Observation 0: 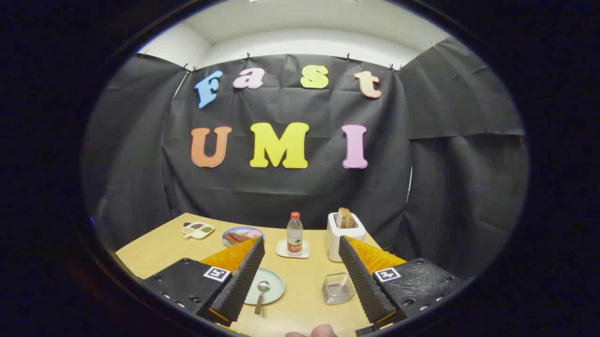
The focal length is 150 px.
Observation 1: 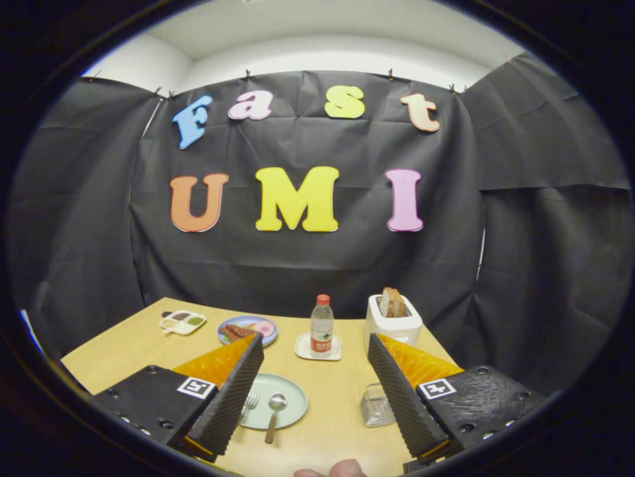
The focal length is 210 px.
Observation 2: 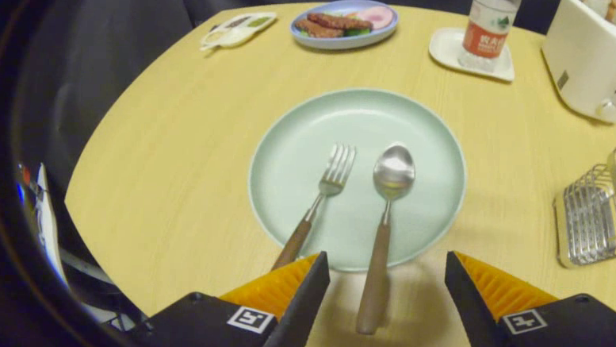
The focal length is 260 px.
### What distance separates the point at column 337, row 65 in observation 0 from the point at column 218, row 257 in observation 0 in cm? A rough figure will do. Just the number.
130

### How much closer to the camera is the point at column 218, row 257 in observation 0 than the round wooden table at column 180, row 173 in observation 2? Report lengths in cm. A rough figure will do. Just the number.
23

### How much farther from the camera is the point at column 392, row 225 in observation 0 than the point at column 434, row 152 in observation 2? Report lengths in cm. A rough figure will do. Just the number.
66

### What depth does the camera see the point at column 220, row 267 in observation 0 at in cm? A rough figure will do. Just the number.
7

